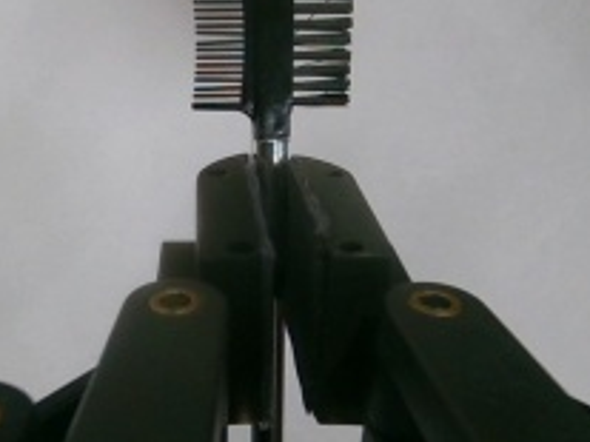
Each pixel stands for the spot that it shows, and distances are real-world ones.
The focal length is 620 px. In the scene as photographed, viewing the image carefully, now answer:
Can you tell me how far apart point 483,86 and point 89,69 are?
166mm

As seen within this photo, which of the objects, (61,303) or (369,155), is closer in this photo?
(61,303)

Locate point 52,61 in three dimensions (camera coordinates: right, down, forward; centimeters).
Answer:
(-8.3, -5.5, 20.8)

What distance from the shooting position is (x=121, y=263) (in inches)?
7.67

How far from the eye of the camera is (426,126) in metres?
0.260

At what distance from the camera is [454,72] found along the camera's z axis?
276 millimetres

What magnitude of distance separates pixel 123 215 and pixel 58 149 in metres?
0.031

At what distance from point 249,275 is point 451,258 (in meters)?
0.175

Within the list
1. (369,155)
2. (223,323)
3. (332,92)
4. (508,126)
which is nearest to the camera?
(223,323)

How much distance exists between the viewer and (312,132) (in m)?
0.239

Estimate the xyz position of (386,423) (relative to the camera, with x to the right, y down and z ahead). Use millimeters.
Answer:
(12, 26, 80)

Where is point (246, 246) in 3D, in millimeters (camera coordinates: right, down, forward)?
(-7, 4, 86)

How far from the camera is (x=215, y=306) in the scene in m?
0.075

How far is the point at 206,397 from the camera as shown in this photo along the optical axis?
0.193 ft

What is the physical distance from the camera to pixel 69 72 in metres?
0.209

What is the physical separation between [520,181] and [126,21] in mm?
171

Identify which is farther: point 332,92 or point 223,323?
point 332,92

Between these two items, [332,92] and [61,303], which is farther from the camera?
[61,303]

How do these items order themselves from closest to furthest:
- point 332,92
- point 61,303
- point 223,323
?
point 223,323 → point 332,92 → point 61,303

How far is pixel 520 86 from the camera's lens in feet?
0.945

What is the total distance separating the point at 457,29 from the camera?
0.933 ft

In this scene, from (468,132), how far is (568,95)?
0.207ft
